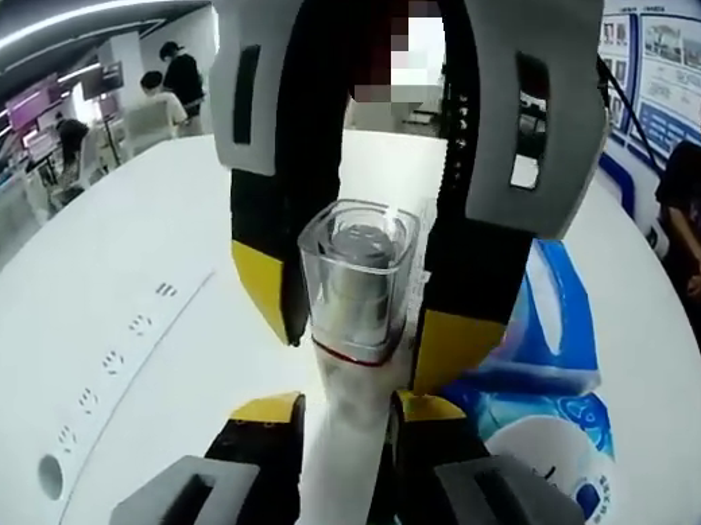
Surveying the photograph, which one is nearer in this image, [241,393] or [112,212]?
[241,393]

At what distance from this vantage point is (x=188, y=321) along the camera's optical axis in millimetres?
197

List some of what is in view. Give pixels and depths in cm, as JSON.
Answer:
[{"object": "white bench", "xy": [100, 296], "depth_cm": 21.5}, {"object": "blue packet", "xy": [543, 364], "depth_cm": 10.7}, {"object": "white tube", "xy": [334, 471], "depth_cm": 12.1}]

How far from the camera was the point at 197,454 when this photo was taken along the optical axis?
4.80 inches

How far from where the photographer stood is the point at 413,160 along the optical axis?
16.67 inches

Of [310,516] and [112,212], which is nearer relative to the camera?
[310,516]

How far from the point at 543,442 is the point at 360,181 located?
1.127 feet

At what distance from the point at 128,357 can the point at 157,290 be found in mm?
74

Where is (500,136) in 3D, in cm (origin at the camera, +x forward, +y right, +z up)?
(4.5, 2.8, 2.4)

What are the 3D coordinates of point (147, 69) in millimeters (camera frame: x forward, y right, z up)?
(3375, -3638, 3645)

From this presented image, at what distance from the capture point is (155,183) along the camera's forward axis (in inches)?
16.67

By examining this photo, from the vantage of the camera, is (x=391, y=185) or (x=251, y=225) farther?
(x=391, y=185)

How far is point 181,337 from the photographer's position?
185 mm

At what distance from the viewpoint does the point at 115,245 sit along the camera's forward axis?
283 millimetres

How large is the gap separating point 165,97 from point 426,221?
261.0 centimetres

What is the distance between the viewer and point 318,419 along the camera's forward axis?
0.476ft

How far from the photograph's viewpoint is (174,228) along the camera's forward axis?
30.1cm

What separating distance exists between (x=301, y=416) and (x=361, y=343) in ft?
0.132
